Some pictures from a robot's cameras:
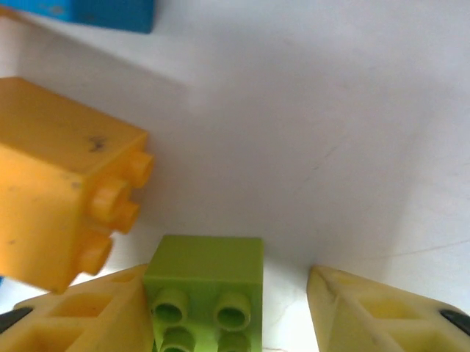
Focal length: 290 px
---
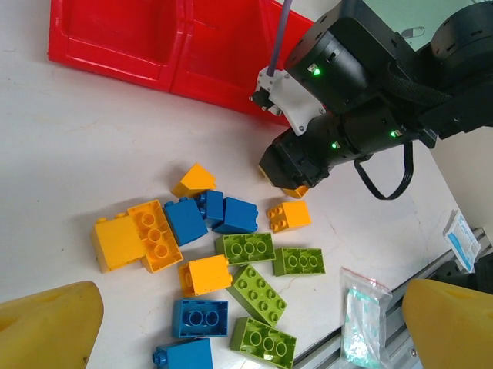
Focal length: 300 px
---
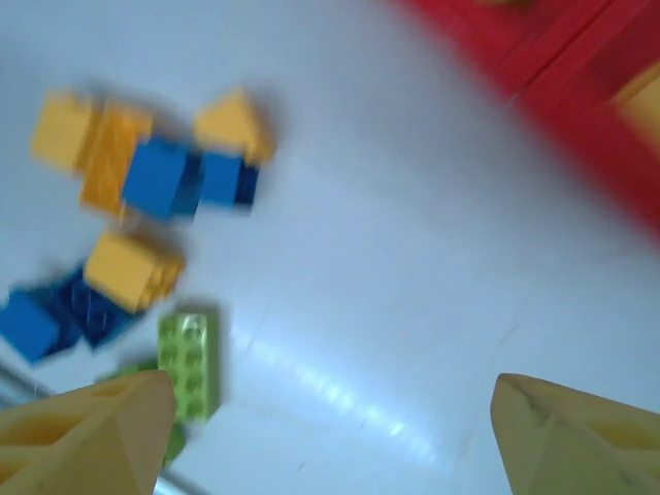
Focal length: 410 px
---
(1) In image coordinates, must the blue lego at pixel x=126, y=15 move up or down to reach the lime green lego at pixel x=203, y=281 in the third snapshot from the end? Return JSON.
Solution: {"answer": "down"}
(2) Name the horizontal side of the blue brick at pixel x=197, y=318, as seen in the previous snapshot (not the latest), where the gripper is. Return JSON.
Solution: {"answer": "right"}
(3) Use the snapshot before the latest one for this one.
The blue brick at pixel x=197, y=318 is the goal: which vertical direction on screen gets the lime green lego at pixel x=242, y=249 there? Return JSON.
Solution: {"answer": "down"}
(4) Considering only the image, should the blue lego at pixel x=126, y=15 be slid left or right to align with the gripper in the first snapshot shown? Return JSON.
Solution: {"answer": "right"}
